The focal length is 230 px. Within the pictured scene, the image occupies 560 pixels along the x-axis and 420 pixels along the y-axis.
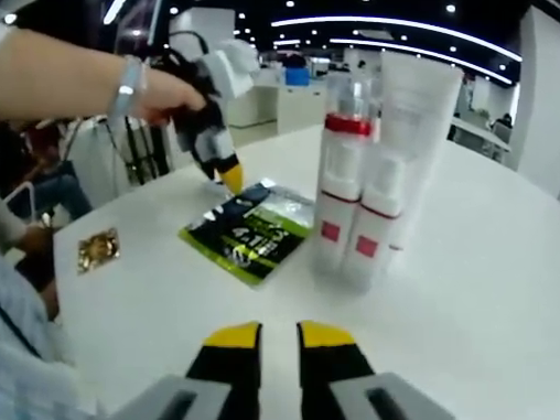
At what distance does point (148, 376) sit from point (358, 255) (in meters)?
0.18

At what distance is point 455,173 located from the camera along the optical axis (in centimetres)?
45.5

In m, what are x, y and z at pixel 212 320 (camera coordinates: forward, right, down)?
(0.164, -0.055, 0.088)

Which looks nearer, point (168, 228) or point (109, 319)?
point (109, 319)

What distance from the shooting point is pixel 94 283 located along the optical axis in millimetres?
178

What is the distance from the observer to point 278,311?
0.17 metres

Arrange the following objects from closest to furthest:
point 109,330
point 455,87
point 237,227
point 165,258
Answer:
point 455,87, point 109,330, point 165,258, point 237,227

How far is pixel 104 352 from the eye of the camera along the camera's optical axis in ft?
0.40

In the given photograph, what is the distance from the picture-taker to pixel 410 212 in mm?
160

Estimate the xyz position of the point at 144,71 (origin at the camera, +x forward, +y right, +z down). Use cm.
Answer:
(17.3, -13.6, -14.3)

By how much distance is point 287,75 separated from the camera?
2.53 meters

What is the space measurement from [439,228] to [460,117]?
128.27 inches

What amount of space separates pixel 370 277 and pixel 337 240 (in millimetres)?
42

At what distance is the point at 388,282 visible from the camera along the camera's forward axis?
0.20 metres

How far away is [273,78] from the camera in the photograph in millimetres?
2808

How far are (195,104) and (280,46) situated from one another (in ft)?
18.73

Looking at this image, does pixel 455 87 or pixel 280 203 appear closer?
pixel 455 87

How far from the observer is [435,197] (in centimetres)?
34.2

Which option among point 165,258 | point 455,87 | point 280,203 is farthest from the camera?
point 280,203

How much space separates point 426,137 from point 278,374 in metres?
0.19

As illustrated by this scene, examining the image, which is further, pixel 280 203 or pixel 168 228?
pixel 280 203

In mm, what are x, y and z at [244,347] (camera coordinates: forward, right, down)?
(79, -14, 54)

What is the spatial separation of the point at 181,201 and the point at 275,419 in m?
0.29
